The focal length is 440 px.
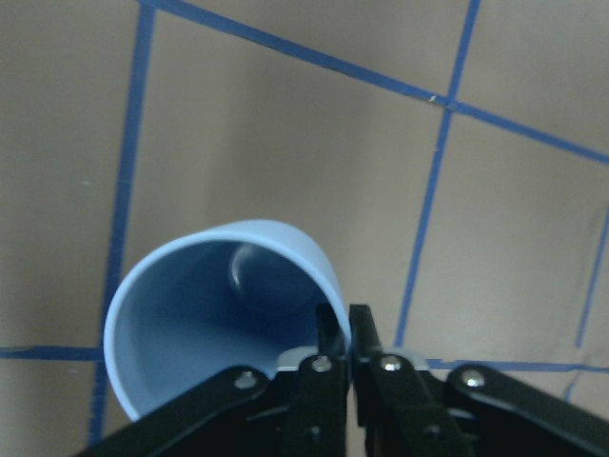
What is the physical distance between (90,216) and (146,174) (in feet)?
0.149

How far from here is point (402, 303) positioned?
0.362 meters

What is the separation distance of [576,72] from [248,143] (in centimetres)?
29.5

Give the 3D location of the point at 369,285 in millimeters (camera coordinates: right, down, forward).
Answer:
(49, 46, 352)

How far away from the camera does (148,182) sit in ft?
0.992

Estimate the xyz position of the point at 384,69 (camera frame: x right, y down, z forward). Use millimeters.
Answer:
(59, -122, 341)

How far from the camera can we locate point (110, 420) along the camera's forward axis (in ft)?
1.029

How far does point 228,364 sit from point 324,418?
110 mm

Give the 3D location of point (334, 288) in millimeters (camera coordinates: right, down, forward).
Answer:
(8, 20, 145)

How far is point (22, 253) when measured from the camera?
0.288m

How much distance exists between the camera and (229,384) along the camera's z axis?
0.104 metres

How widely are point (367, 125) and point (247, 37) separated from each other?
0.109 m

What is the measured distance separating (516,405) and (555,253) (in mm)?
354

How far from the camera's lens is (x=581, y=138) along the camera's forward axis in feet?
1.289

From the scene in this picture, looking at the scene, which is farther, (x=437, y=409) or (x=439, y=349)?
(x=439, y=349)

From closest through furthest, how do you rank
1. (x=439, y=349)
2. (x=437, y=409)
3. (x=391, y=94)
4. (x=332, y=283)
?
(x=437, y=409) < (x=332, y=283) < (x=391, y=94) < (x=439, y=349)

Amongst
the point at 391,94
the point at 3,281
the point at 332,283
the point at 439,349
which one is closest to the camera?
the point at 332,283

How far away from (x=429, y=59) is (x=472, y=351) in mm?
251

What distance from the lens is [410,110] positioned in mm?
349

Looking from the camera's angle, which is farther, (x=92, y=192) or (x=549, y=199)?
(x=549, y=199)

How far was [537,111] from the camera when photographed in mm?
379

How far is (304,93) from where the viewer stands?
0.327 metres
